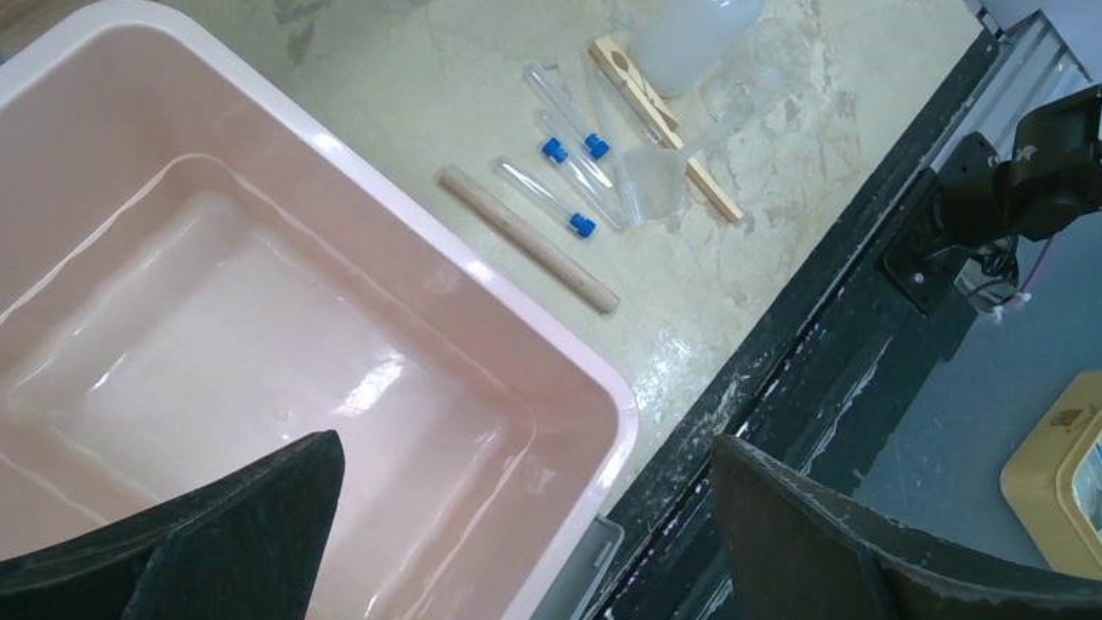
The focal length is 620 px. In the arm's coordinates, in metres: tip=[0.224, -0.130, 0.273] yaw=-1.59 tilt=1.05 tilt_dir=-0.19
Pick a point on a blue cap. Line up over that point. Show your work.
Blue cap: pixel (583, 222)
Going straight down, the gripper lands at: (422, 454)
Error right in the image ≈ 0.106 m
Error up in the image ≈ 0.165 m
Image right, in the arm's axes = (cos(yaw), sin(yaw)) = (cos(-1.59), sin(-1.59)) = (-0.019, -1.000)
Image up, in the arm's axes = (-sin(yaw), cos(yaw)) = (1.000, -0.019)
Move = error right × image right + error up × image up = 0.106 × (-0.019, -1.000) + 0.165 × (1.000, -0.019) = (0.163, -0.109) m
New position = tip + move = (0.224, -0.130) + (0.163, -0.109) = (0.387, -0.239) m
Length of the move = √(0.163² + (-0.109)²) = 0.196 m
Lined up to begin with (within 0.02 m)? 0.196 ≥ 0.02, so no
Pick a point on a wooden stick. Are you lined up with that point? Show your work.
Wooden stick: pixel (460, 183)
Going straight down, the gripper lands at: (422, 454)
Error right in the image ≈ 0.017 m
Error up in the image ≈ 0.181 m
Image right, in the arm's axes = (cos(yaw), sin(yaw)) = (cos(-1.59), sin(-1.59)) = (-0.019, -1.000)
Image up, in the arm's axes = (-sin(yaw), cos(yaw)) = (1.000, -0.019)
Move = error right × image right + error up × image up = 0.017 × (-0.019, -1.000) + 0.181 × (1.000, -0.019) = (0.181, -0.020) m
New position = tip + move = (0.224, -0.130) + (0.181, -0.020) = (0.405, -0.150) m
Length of the move = √(0.181² + (-0.020)²) = 0.182 m
Lined up (within 0.02 m)? 0.182 ≥ 0.02, so no
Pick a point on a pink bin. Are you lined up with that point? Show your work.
Pink bin: pixel (211, 301)
Going straight down, the gripper lands at: (422, 454)
Error right in the image ≈ -0.129 m
Error up in the image ≈ 0.089 m
Image right, in the arm's axes = (cos(yaw), sin(yaw)) = (cos(-1.59), sin(-1.59)) = (-0.019, -1.000)
Image up, in the arm's axes = (-sin(yaw), cos(yaw)) = (1.000, -0.019)
Move = error right × image right + error up × image up = -0.129 × (-0.019, -1.000) + 0.089 × (1.000, -0.019) = (0.091, 0.127) m
New position = tip + move = (0.224, -0.130) + (0.091, 0.127) = (0.315, -0.003) m
Length of the move = √(0.091² + 0.127²) = 0.156 m
Lined up (within 0.02 m)? 0.156 ≥ 0.02, so no
